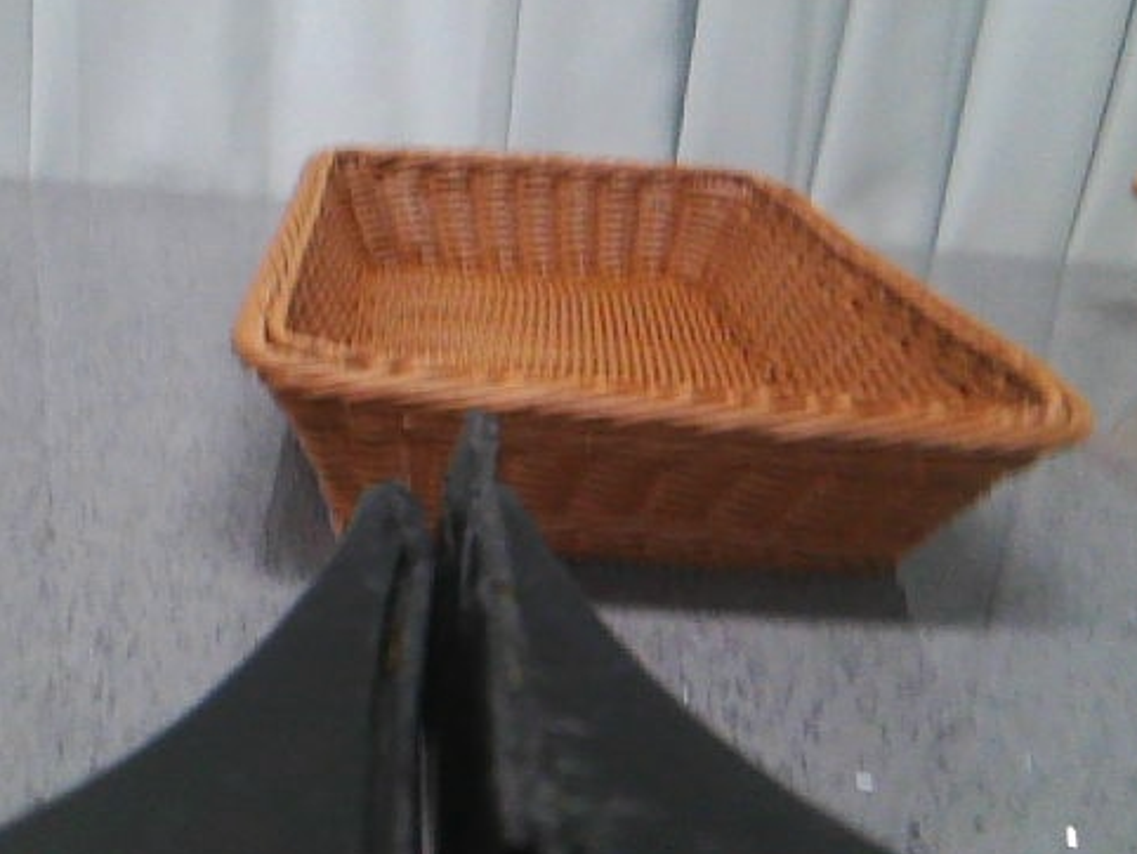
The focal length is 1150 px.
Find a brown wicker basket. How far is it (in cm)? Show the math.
Pixel: (685, 442)
Edges: (234, 333), (1078, 394)
Apparent size = √((1078 − 234)² + (394 − 333)²) = 846 px
Real size ≈ 23.9 cm
Depth = focal length × real size ÷ apparent size = 1150 × 23.9 ÷ 846 = 32.5 cm
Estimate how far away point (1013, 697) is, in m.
0.30
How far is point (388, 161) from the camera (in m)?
0.60
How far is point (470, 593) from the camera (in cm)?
10.0
